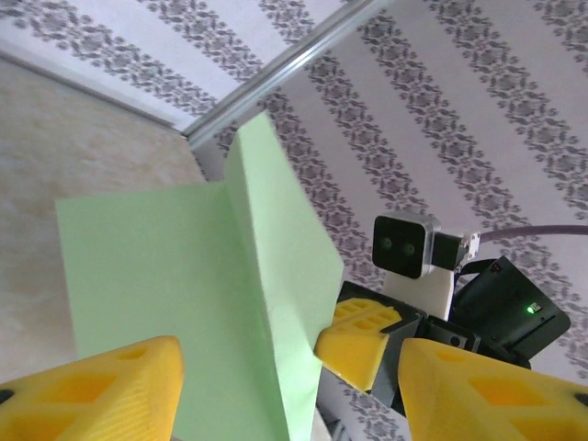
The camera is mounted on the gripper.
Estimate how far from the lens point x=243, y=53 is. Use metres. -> Estimated at 0.735 metres.
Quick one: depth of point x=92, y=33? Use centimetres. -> Estimated at 53.6 centimetres.
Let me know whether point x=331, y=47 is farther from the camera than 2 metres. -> no
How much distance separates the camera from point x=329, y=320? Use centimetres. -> That's 20.4 centimetres.
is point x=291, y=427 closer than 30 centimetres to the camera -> yes
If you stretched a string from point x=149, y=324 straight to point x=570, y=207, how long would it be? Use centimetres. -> Just about 72.0 centimetres.
